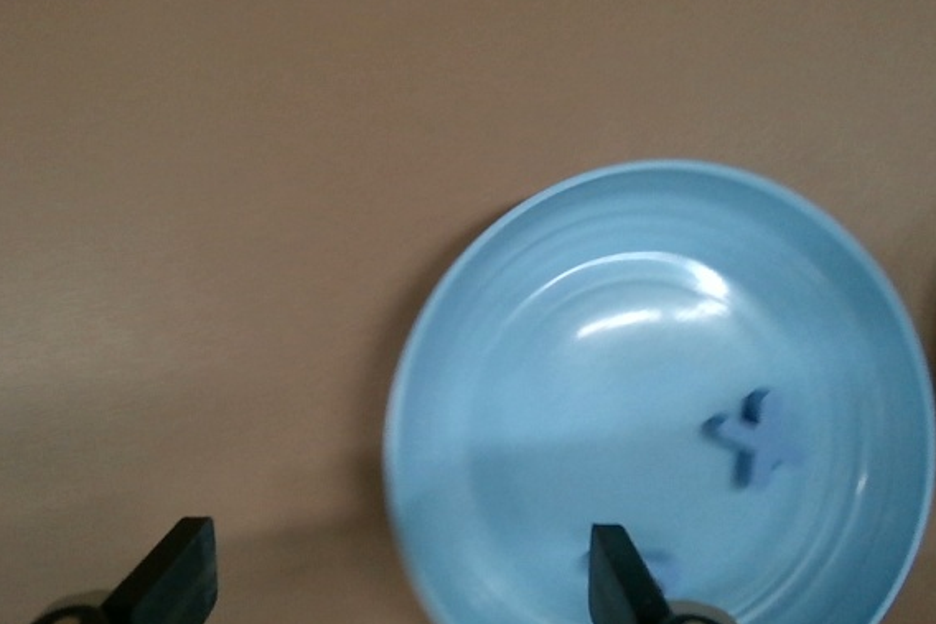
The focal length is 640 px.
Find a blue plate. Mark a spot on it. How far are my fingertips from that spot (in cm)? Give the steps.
Where the fingertips would meet: pixel (403, 553), depth ≈ 16.4 cm
Blue plate: pixel (612, 321), depth ≈ 23.9 cm
Forward = object depth - fingertip depth = 23.9 - 16.4 = 7.5 cm
Right of the fingertips ≈ 7.3 cm
Down from the fingertips ≈ -5.8 cm
Distance = √(forward² + right² + down²) = √(7.5² + 7.3² + (-5.8)²) = 12.0 cm
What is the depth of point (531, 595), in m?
0.230
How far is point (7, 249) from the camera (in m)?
0.221
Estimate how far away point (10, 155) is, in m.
0.222
